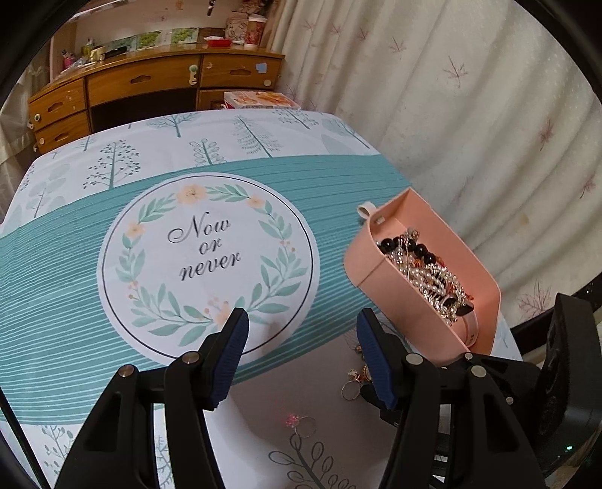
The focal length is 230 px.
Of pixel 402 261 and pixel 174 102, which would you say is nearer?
pixel 402 261

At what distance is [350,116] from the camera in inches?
21.88

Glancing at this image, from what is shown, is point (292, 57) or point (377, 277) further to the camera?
point (292, 57)

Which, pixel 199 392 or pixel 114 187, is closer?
pixel 199 392

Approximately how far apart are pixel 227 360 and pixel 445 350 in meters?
0.172

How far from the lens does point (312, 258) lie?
207 millimetres

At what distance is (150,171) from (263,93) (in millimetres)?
733

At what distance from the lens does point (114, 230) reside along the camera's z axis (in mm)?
165

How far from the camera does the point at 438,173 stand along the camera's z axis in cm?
42.1

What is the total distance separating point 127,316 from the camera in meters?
0.131

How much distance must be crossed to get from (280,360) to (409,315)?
4.26 inches

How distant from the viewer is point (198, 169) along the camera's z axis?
9.35 inches

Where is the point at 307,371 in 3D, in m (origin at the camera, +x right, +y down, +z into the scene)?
(0.005, 0.082, 0.148)

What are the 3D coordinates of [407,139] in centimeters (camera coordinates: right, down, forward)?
(22.6, -24.2, 40.4)

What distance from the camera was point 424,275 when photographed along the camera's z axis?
0.661ft

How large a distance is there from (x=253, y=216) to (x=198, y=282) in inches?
3.34

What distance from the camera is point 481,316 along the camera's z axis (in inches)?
8.24
